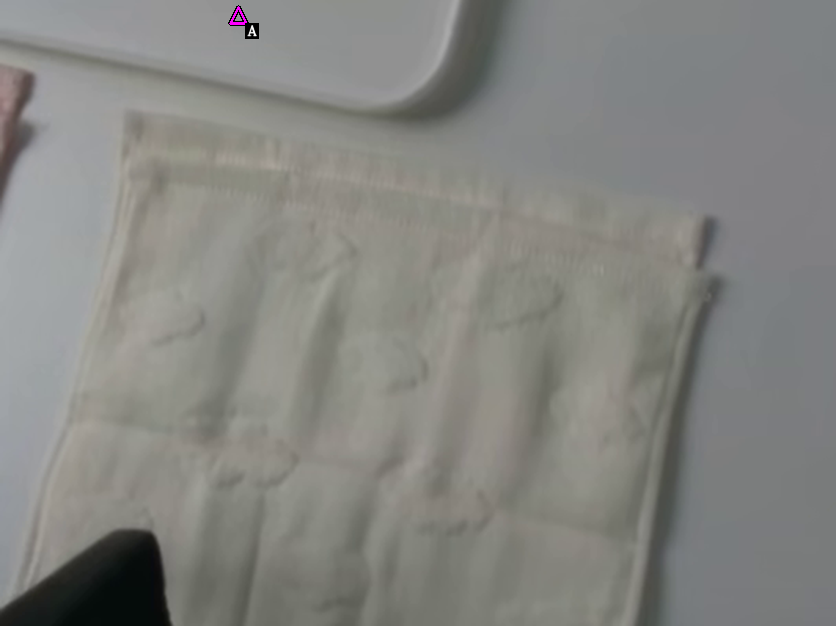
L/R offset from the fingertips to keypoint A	left 11.1 cm
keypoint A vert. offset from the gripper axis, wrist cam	up 3.1 cm
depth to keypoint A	42.9 cm
